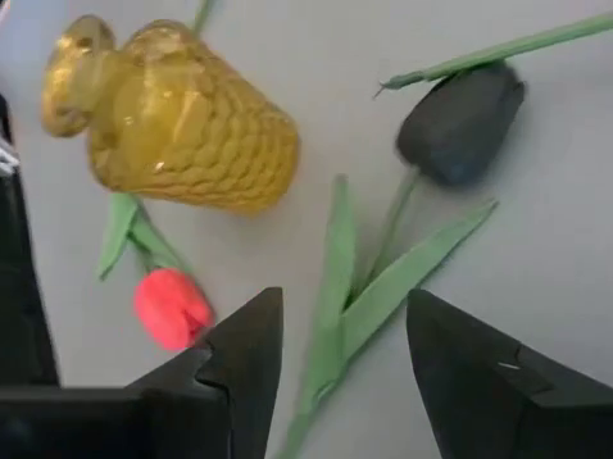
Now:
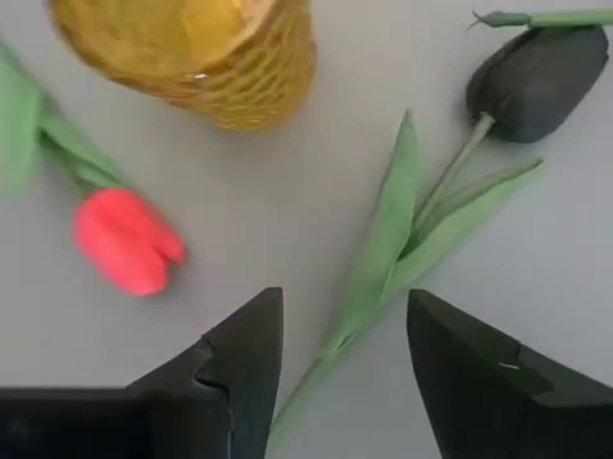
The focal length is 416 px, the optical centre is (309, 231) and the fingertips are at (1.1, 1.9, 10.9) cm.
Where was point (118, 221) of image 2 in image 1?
[159, 291]
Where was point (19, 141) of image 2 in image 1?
[115, 242]
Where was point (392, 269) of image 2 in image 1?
[340, 321]
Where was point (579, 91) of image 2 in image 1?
[499, 126]
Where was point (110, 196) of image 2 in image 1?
[158, 274]
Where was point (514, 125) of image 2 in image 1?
[441, 169]
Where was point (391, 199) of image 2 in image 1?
[334, 255]
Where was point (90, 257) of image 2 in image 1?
[140, 319]
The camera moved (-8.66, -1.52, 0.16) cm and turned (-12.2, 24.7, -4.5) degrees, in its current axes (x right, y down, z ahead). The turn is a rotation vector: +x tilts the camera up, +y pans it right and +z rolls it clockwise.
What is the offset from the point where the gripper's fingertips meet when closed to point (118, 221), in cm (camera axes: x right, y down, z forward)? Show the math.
In image 1: (159, 291)
Lens distortion: small
Without the rotation = (159, 291) rotated by (12.2, -24.7, 4.5) degrees = (-101, 181)
Disparity in x = -101 - 118 = -219 px
Pixels from centre = -101 - 309 = -410 px
Depth = (focal length * move right - pixels from centre * move ahead) / disparity = (416 * (-8.66) - (-410) * 0.16) / (-219) = (-3602.56 - (-65.6)) / (-219) = -3536.96 / (-219) = 16.2 cm
Right of the camera = (x - centre x) * depth / focal length = (118 - 309) * 16.2 / 416 = -7.4 cm
Down from the camera = (y - centre y) * depth / focal length = (221 - 231) * 16.2 / 416 = -0.4 cm
Offset = (right, down, depth) - fingertips = (-7.4, -0.4, 16.2) - (1.1, 1.9, 10.9) = (-8.5, -2.3, 5.3) cm
Would the fingertips close on that exact spot? no
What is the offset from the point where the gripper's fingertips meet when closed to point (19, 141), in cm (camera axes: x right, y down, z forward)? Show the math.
In image 1: (115, 242)
Lens distortion: small
Without the rotation = (115, 242) rotated by (12.2, -24.7, 4.5) degrees = (-189, 105)
Disparity in x = -189 - 19 = -208 px
Pixels from centre = -189 - 309 = -498 px
Depth = (focal length * move right - pixels from centre * move ahead) / disparity = (416 * (-8.66) - (-498) * 0.16) / (-208) = (-3602.56 - (-79.68)) / (-208) = -3522.88 / (-208) = 16.9 cm
Right of the camera = (x - centre x) * depth / focal length = (19 - 309) * 16.9 / 416 = -11.8 cm
Down from the camera = (y - centre y) * depth / focal length = (141 - 231) * 16.9 / 416 = -3.7 cm
Offset = (right, down, depth) - fingertips = (-11.8, -3.7, 16.9) - (1.1, 1.9, 10.9) = (-12.9, -5.6, 6.0) cm
Would the fingertips close on that exact spot? no
